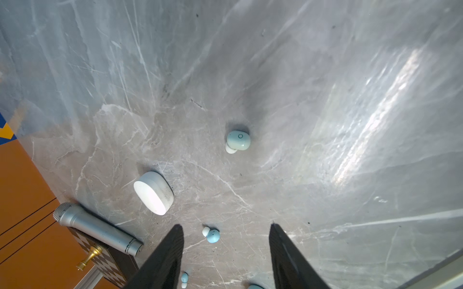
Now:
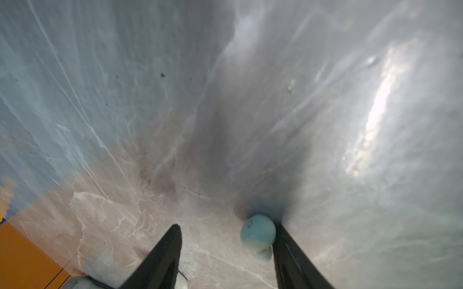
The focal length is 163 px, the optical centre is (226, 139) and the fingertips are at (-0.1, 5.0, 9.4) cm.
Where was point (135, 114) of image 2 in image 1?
[173, 40]
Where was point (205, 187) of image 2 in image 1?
[206, 100]
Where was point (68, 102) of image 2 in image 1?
[128, 25]
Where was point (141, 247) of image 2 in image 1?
[143, 161]
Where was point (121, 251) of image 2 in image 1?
[124, 167]
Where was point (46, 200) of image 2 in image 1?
[72, 113]
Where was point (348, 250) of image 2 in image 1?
[284, 153]
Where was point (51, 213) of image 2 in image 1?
[72, 127]
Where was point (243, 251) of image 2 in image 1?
[221, 159]
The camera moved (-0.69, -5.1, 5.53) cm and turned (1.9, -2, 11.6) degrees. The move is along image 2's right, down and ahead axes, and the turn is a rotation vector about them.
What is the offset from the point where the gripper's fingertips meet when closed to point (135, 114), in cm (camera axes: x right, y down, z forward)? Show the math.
Match in image 1: (173, 40)
Lens distortion: small, but non-square pixels can throw off triangulation
Estimated depth: about 8.3 cm
Right of the camera = (x - centre x) * depth / focal length = (135 - 226) * 8.3 / 163 = -4.6 cm
Down from the camera = (y - centre y) * depth / focal length = (114 - 139) * 8.3 / 163 = -1.3 cm
Offset = (right, down, depth) - fingertips = (-4.6, -1.3, 8.3) - (-0.1, 5.0, 9.4) = (-4.5, -6.3, -1.1) cm
Would the fingertips close on that exact spot? no
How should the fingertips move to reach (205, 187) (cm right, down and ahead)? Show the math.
Match in image 1: (206, 100)
Lens distortion: small, but non-square pixels can throw off triangulation
Estimated depth: about 9.5 cm
Right of the camera: about -1.2 cm
Down from the camera: about 2.6 cm
Offset = (right, down, depth) - fingertips = (-1.2, 2.6, 9.5) - (-0.1, 5.0, 9.4) = (-1.1, -2.4, 0.1) cm
Would the fingertips close on that exact spot? no
